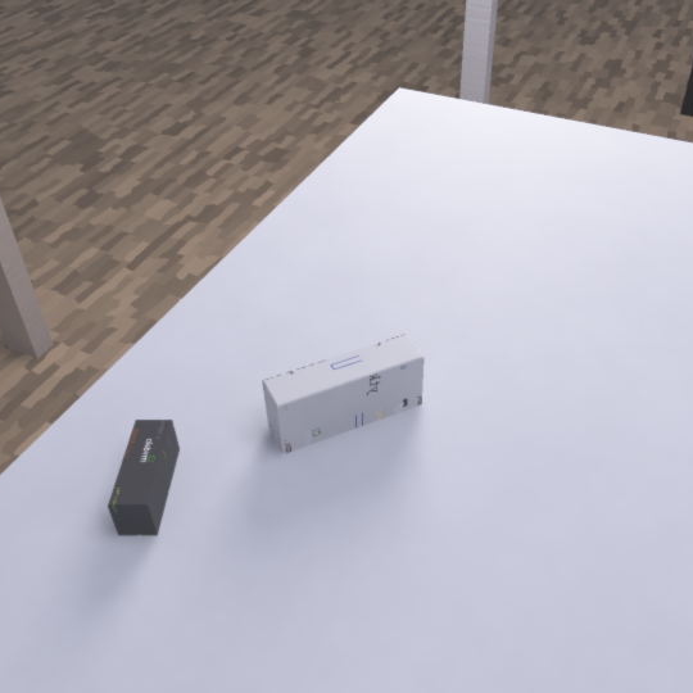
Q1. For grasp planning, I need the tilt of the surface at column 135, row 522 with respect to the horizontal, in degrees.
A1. 90

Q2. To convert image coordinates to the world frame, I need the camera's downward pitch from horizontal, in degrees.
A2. 42

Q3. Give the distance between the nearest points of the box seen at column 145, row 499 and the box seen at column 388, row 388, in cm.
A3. 5.5

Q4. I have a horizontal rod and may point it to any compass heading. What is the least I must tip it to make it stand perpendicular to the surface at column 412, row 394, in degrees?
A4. 0

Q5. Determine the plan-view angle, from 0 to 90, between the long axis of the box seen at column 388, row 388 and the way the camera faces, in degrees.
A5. 67

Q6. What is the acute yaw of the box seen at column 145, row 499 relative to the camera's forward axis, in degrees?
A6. 4

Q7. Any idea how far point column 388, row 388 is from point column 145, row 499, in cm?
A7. 15.7

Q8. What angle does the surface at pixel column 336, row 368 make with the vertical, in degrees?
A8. 90

